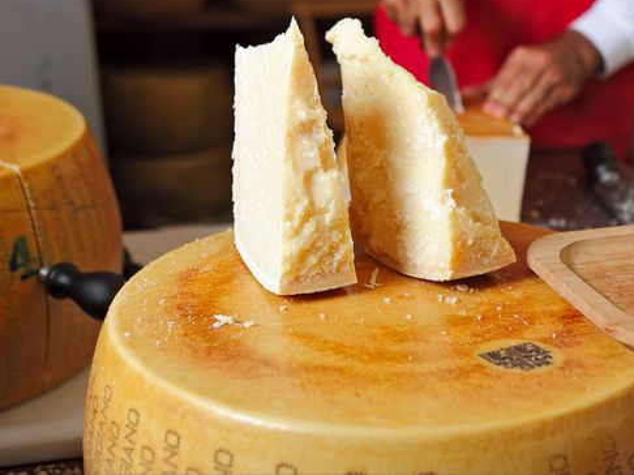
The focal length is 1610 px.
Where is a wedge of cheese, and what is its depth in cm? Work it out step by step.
Position in the image: (287, 174)
Edges: (269, 43), (303, 291)
Apparent size = sqrt((303 - 269)^2 + (291 - 43)^2) = 250 px
True size: about 17.5 cm
Depth = focal length * true size / apparent size = 1610 * 17.5 / 250 = 112.7 cm
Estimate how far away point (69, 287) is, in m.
1.250
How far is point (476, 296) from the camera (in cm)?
114.2
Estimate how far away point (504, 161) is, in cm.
152.7
